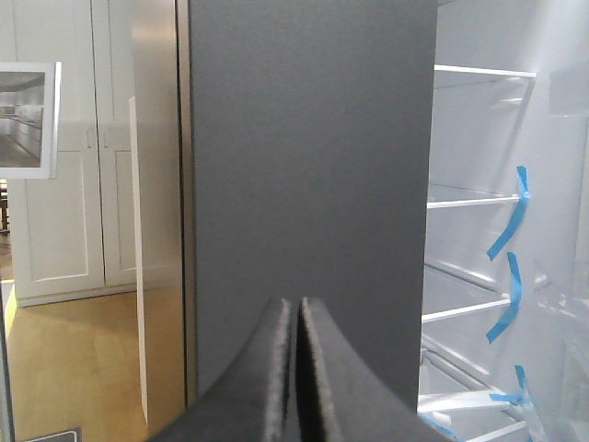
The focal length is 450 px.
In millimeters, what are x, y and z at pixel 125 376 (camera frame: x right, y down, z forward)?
(-701, 717, 1895)

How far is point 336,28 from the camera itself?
0.71 meters

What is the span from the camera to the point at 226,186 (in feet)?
2.21

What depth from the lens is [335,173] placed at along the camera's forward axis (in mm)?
744

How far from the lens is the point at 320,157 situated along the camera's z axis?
0.73 m

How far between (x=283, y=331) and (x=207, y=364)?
66.8cm

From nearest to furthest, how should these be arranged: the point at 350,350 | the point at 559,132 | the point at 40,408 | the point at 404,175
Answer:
the point at 350,350 → the point at 404,175 → the point at 559,132 → the point at 40,408

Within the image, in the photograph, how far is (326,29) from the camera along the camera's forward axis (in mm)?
705

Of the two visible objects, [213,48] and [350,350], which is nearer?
[350,350]

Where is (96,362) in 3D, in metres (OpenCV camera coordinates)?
(-0.877, 0.703, 2.019)

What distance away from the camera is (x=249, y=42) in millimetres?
662

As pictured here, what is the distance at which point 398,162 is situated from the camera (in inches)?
30.92

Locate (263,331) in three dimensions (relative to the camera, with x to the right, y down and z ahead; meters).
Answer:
(-0.006, 0.027, 0.094)

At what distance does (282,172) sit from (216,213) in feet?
0.40

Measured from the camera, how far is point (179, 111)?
26.58 inches

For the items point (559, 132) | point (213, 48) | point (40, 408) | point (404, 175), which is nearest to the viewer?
point (213, 48)

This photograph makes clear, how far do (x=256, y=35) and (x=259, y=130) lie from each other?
13.6 cm

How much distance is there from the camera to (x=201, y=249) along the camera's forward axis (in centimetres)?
67.2

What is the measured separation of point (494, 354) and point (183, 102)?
1125 mm

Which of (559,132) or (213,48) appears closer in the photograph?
(213,48)

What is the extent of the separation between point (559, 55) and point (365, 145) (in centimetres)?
66.8

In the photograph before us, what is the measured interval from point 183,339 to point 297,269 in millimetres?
216

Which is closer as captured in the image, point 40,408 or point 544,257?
point 544,257
